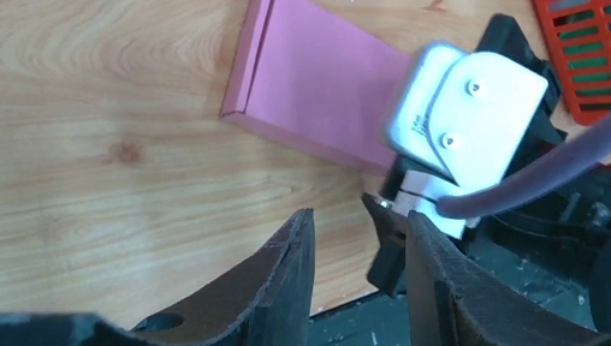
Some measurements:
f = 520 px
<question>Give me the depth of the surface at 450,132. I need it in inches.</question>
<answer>Approximately 6.6 in</answer>
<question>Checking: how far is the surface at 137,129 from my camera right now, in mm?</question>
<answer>Approximately 281 mm</answer>
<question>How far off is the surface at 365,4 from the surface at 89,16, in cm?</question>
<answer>Approximately 18.1 cm</answer>
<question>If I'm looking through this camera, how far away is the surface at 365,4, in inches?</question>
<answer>Approximately 14.3 in</answer>
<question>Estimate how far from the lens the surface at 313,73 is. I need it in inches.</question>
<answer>Approximately 12.2 in</answer>
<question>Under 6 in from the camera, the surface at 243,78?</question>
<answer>No</answer>
